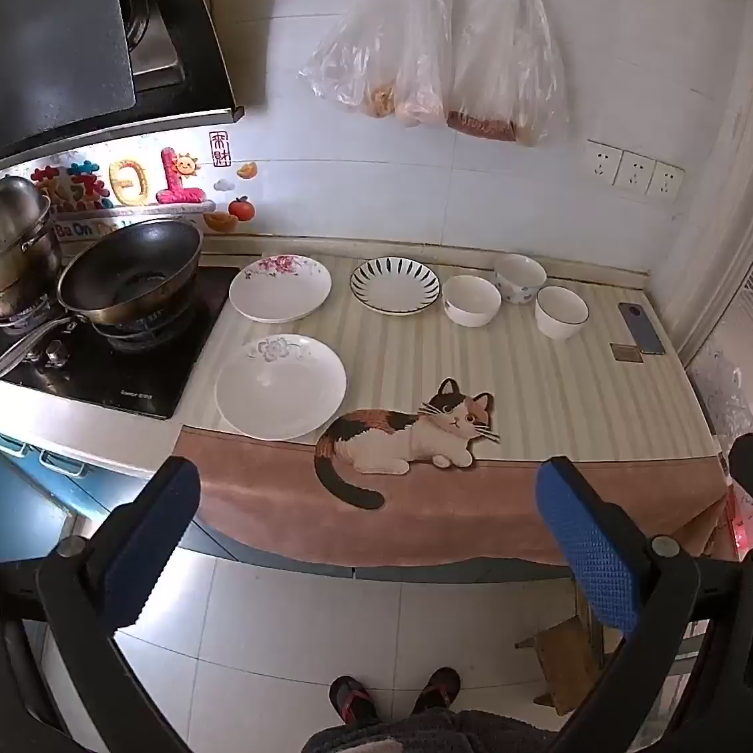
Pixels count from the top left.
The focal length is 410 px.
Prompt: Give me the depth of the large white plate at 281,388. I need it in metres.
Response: about 0.661 metres

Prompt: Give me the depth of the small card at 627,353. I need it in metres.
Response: about 0.725 metres

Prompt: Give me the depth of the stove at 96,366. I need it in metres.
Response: about 0.667 metres

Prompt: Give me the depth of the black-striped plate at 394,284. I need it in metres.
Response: about 0.852 metres

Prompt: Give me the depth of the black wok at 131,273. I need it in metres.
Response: about 0.739 metres

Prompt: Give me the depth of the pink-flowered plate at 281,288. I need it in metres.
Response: about 0.843 metres

